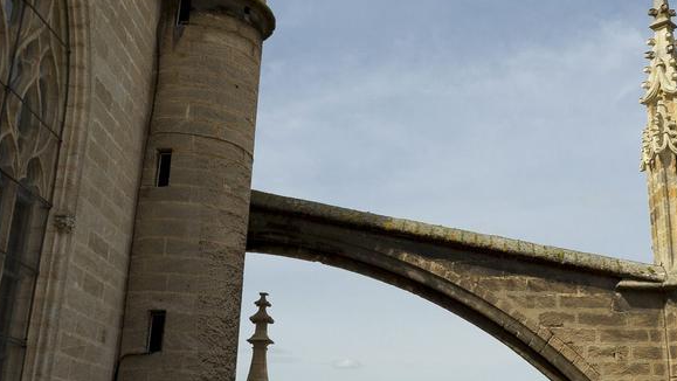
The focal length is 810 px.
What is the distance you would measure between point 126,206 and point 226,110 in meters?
1.44

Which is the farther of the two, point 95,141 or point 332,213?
point 332,213

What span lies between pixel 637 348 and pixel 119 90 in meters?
6.29

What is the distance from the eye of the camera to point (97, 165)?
695cm

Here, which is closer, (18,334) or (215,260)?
(18,334)

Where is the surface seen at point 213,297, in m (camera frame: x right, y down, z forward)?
(-1.15, 1.01, 7.87)

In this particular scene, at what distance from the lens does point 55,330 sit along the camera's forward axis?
6139 millimetres

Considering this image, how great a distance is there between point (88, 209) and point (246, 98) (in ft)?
8.34

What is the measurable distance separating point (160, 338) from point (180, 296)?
0.41 m

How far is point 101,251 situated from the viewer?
7103 millimetres

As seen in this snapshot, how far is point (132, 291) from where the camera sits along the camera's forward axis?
7.80m

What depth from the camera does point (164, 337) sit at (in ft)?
25.0

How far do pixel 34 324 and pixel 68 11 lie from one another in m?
2.36

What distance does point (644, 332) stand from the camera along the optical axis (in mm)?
9221

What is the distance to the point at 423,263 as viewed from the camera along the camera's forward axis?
966cm

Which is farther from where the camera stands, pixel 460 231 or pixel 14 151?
pixel 460 231

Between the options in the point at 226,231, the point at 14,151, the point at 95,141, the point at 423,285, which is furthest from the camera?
the point at 423,285

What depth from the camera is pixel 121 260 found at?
302 inches

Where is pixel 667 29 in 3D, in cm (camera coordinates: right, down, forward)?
(451, -221, 1064)

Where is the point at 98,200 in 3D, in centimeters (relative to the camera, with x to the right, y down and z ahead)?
(-195, 8, 702)

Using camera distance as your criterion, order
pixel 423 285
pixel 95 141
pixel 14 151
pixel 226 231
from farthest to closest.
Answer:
pixel 423 285
pixel 226 231
pixel 95 141
pixel 14 151

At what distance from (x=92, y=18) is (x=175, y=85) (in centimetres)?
184

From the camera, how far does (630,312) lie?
30.5ft
